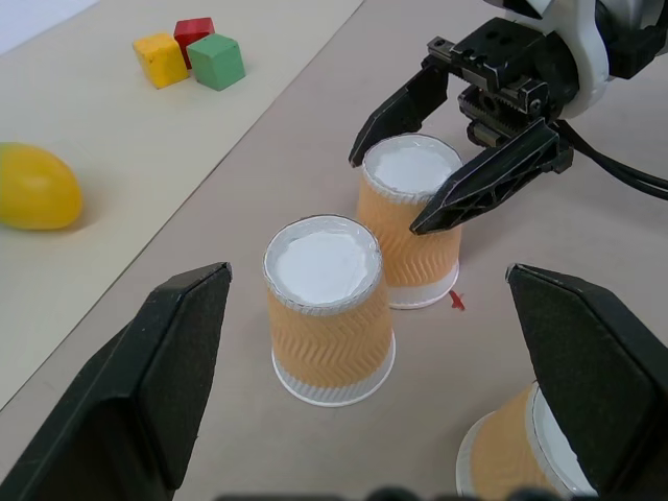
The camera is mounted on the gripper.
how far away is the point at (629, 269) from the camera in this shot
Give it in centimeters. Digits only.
26.5
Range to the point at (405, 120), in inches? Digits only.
10.1
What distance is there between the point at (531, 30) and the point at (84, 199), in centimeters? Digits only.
34.8
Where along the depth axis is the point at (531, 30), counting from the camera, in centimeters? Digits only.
20.2
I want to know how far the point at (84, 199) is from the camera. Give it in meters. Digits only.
0.348
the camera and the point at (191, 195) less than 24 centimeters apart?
no
